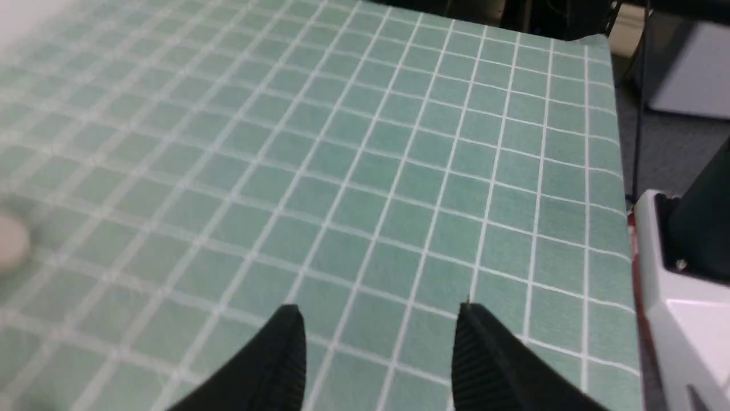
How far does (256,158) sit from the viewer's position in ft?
1.50

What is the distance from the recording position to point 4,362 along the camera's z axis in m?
0.31

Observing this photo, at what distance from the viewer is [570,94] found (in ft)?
1.81

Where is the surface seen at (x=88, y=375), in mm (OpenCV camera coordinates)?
(-165, 97, 307)

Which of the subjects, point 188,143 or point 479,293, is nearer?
point 479,293

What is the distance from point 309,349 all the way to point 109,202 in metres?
0.21

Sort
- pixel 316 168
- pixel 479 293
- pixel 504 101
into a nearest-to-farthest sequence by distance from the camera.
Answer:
pixel 479 293, pixel 316 168, pixel 504 101

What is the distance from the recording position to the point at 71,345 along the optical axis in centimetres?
32.1

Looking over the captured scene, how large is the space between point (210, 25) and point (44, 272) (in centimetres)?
38.0

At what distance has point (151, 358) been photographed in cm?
31.8

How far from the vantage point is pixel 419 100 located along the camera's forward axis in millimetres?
532

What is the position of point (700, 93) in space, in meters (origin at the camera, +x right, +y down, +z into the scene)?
(0.953, -0.339, 1.474)

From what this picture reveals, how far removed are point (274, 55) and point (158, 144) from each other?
185 millimetres

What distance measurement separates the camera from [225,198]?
420 millimetres

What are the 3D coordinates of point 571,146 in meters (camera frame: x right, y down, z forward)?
(0.194, -0.062, 0.490)

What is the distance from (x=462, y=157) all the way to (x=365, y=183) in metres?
0.10

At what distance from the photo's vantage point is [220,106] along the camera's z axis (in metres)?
0.51

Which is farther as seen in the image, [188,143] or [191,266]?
[188,143]

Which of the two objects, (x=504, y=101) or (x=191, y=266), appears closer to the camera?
(x=191, y=266)

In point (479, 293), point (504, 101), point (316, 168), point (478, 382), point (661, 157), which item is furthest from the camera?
point (661, 157)

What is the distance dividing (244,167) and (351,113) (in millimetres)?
126

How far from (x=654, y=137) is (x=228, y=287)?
4.942 ft

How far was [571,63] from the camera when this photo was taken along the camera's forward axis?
1.955ft
